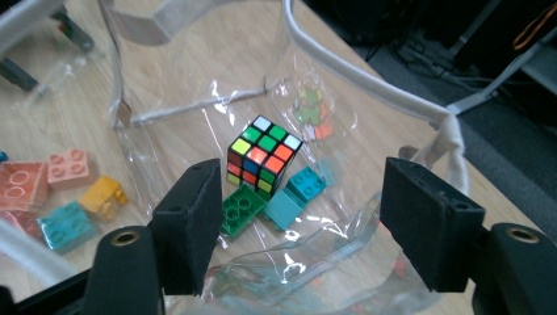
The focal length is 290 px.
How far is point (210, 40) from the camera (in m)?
0.445
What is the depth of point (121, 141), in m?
0.315
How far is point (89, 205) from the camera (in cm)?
24.2
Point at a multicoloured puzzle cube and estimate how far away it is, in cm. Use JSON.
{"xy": [266, 147], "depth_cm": 28.2}
